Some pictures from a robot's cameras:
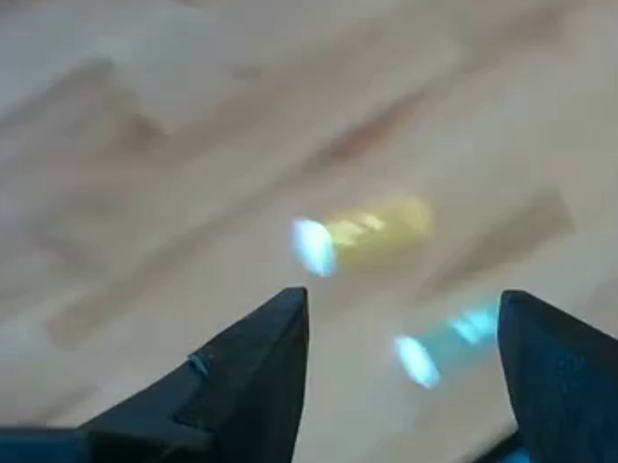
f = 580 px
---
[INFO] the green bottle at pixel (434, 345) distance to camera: 0.344 m
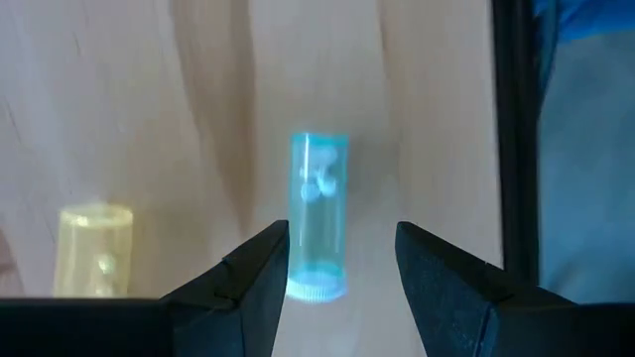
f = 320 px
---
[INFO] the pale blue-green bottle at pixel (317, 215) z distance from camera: 0.131 m
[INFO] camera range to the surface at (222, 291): 0.061 m
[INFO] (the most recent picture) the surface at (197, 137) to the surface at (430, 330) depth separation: 0.050 m
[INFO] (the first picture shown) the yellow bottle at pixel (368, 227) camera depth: 0.312 m
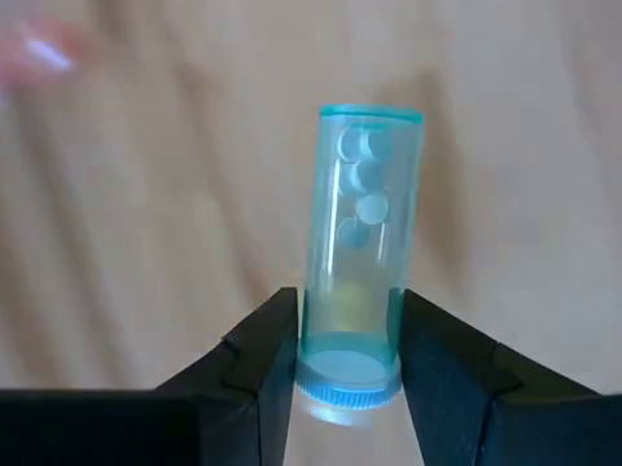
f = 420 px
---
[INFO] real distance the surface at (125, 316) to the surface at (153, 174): 0.086 m
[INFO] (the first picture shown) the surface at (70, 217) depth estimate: 0.277 m
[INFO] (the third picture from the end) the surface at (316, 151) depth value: 0.295 m
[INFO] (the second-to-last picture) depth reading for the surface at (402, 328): 0.166 m
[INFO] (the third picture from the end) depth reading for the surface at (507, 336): 0.099 m
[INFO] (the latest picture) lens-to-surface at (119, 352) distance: 0.248 m
